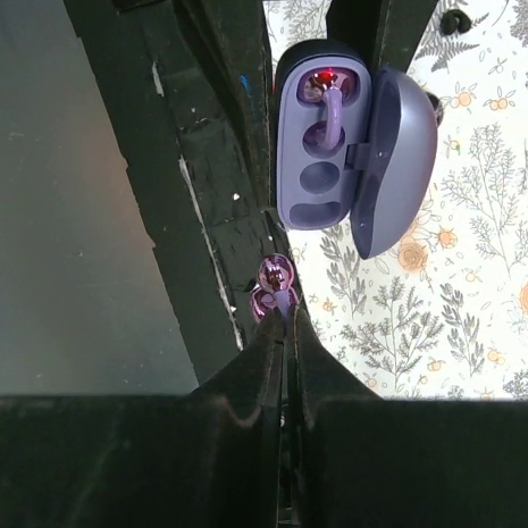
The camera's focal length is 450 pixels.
In camera coordinates, the charging case has a depth of 13.6 centimetres.
Measured across, the charging case comes to 4.7 centimetres.
